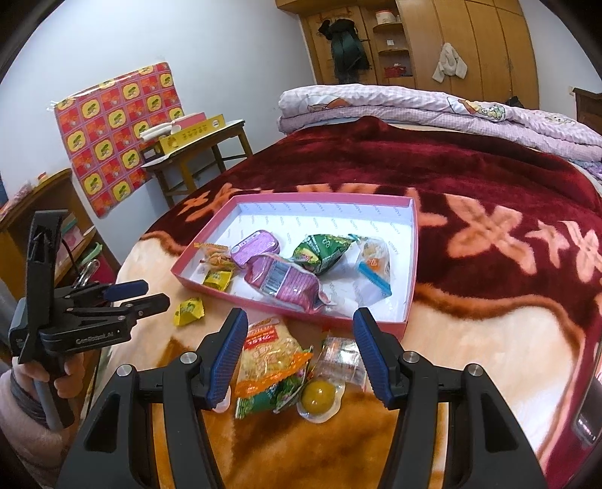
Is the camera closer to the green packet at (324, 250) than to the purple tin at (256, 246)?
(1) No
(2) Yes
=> (2)
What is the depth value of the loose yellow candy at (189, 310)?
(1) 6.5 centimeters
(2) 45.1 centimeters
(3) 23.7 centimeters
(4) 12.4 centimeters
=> (3)
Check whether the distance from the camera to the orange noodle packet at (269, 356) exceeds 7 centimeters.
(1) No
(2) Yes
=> (2)
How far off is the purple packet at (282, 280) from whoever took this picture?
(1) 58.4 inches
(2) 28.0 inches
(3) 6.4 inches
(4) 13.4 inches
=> (3)
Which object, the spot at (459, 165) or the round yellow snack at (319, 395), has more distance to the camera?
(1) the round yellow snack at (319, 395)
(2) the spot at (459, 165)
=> (2)
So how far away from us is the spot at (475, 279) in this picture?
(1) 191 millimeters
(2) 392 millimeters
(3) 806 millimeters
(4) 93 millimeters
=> (1)
